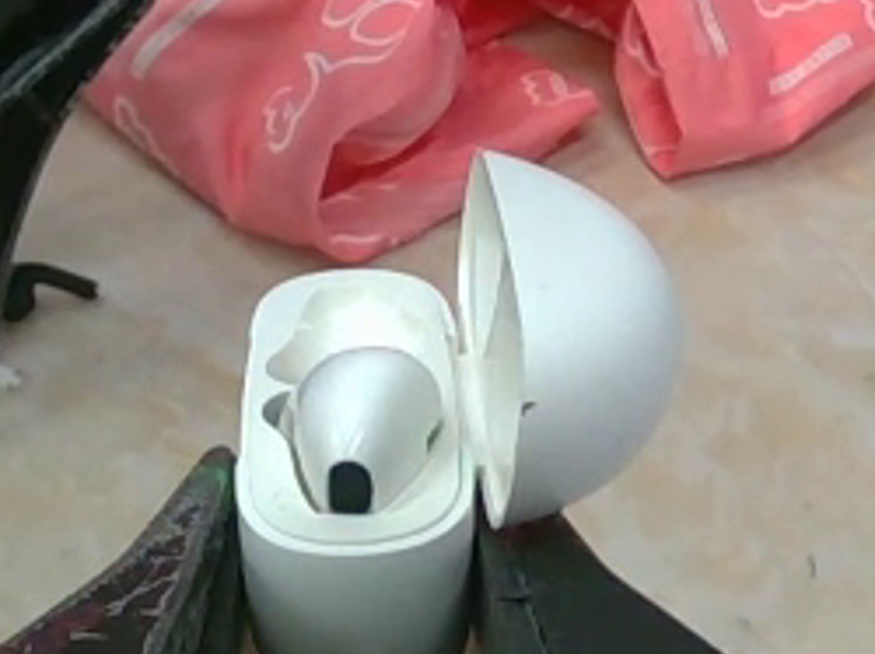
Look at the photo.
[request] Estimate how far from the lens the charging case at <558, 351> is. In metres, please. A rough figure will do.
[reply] Roughly 0.11 m.
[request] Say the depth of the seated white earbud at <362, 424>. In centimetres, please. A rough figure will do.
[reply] Around 11 cm.
